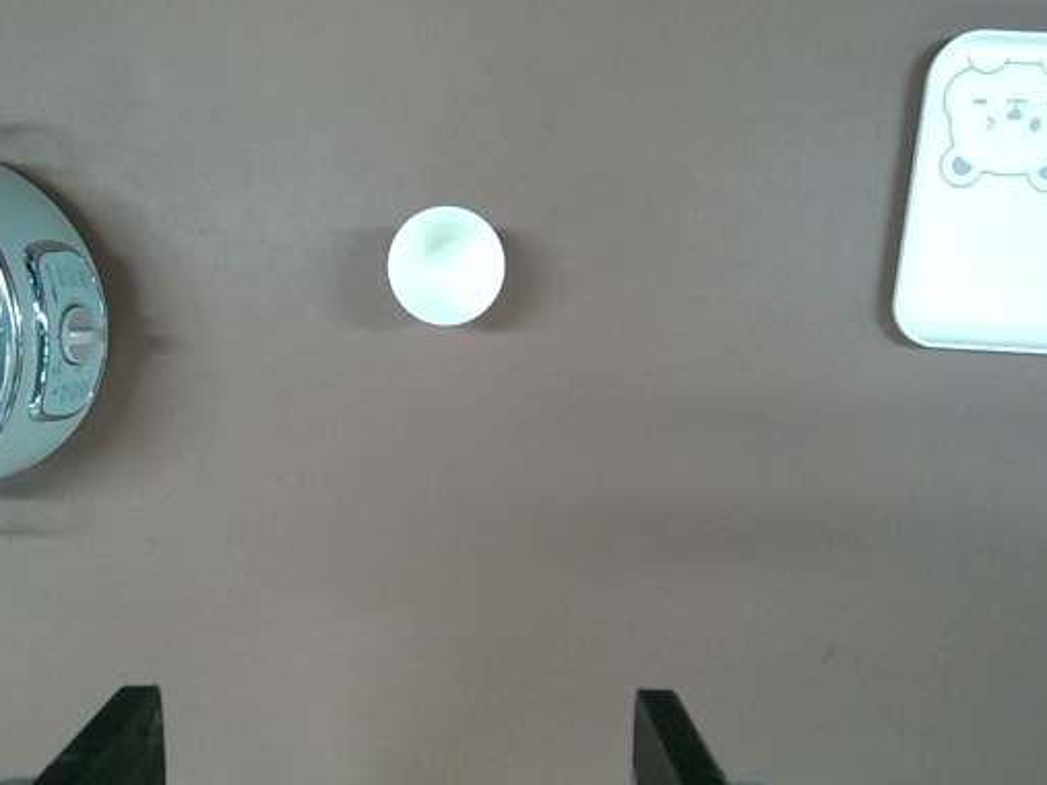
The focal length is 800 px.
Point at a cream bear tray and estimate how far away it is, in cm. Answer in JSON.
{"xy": [1000, 271], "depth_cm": 58.4}
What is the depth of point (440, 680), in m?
0.666
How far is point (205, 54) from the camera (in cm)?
59.0
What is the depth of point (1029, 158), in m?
0.573
